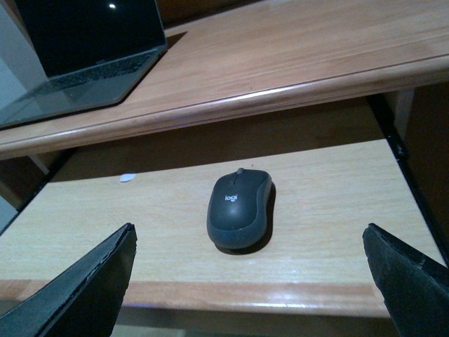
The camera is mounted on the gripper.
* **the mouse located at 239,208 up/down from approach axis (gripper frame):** down by 0.074 meters
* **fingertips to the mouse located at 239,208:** 0.135 meters
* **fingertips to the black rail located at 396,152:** 0.245 meters
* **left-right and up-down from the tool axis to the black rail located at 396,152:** right by 0.163 meters and down by 0.052 meters
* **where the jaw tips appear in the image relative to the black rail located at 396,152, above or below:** below
